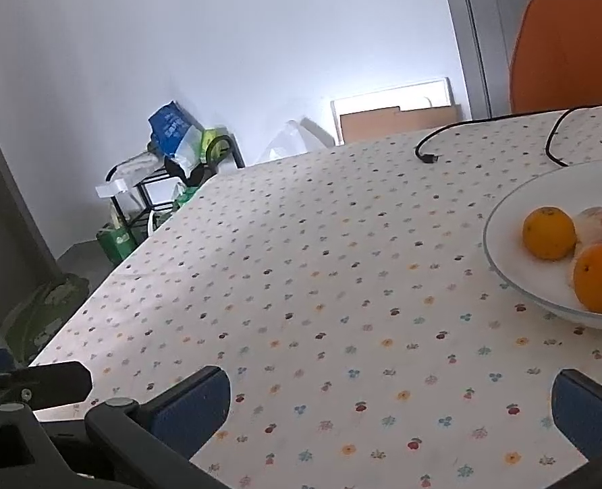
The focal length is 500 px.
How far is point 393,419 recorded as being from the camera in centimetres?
27.0

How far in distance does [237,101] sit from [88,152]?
0.95m

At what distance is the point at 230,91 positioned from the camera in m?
2.05

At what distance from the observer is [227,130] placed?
84.77 inches

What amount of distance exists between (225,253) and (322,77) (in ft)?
4.99

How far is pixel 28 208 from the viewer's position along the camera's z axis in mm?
2621

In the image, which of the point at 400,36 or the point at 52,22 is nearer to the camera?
the point at 400,36

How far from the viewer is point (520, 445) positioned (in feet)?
0.73

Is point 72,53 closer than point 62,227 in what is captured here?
Yes

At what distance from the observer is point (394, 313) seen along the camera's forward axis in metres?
0.36

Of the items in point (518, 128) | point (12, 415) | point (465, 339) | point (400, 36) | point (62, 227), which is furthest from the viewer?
point (62, 227)

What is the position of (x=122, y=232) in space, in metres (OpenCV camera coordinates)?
(-0.867, -0.060, 2.334)

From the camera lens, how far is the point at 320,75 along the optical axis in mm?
1890

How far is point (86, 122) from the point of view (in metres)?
2.37

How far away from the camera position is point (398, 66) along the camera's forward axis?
176.9cm

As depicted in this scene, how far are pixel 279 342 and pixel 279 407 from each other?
6.8 centimetres

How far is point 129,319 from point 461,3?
158.4 centimetres

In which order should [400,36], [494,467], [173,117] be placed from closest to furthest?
[494,467] → [400,36] → [173,117]

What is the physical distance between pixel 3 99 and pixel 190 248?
262.4 centimetres

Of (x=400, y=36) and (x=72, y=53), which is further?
(x=72, y=53)

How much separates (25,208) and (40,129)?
453 mm

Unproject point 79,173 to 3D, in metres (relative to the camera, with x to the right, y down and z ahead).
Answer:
(-1.222, -0.382, 2.562)

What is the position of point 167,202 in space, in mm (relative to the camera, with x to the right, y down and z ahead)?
(-649, -204, 2382)
